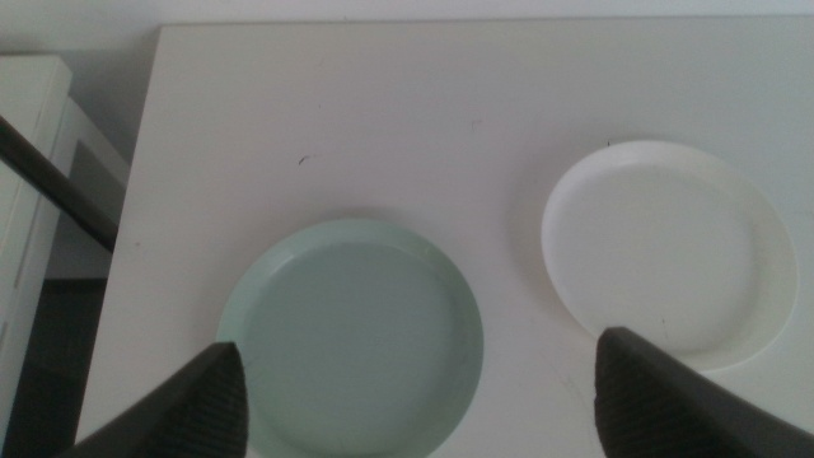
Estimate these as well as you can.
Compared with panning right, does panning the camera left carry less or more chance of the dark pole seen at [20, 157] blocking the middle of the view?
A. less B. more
B

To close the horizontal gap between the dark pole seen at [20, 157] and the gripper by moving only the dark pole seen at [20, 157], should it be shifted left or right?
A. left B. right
B

